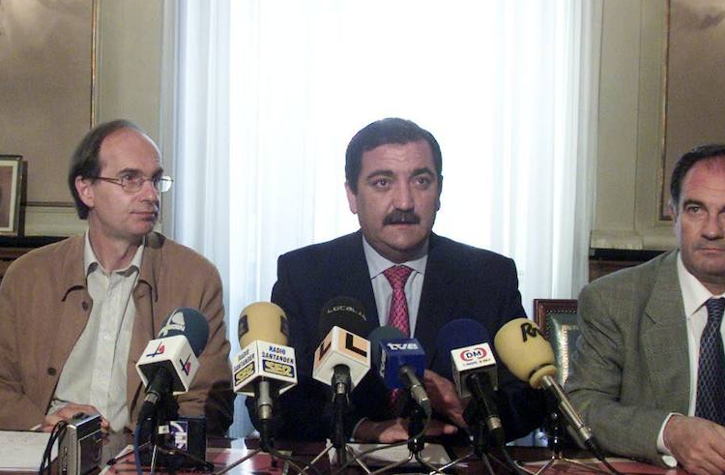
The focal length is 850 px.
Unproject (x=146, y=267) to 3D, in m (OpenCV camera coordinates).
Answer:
(-0.57, 0.08, 2.22)

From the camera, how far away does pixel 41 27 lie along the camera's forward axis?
3883 millimetres

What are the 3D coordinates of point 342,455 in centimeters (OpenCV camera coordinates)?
(-3, 29, 112)

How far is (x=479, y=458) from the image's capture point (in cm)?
157

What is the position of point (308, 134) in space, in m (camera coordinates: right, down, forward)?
(-0.25, -0.46, 3.88)

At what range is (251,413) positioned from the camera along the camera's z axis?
128 centimetres

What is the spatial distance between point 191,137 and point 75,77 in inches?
24.5

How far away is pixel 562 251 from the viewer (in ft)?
13.1

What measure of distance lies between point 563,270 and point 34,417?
2678 millimetres

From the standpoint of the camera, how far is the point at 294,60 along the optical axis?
3.92 meters

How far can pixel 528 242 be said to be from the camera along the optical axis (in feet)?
13.0

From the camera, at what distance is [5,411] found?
1.94 meters

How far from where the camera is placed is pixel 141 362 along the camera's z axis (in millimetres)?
1247

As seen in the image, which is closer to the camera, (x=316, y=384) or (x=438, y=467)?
(x=438, y=467)

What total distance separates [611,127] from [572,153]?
241mm

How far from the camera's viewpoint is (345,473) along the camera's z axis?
44.6 inches

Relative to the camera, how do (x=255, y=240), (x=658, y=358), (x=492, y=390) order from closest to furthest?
(x=492, y=390)
(x=658, y=358)
(x=255, y=240)

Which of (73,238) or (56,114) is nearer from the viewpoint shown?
(73,238)

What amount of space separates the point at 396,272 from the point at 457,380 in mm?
936

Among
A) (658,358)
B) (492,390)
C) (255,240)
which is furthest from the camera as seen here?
(255,240)

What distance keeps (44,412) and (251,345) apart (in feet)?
3.53

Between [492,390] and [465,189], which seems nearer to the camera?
[492,390]

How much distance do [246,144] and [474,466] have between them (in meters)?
2.62
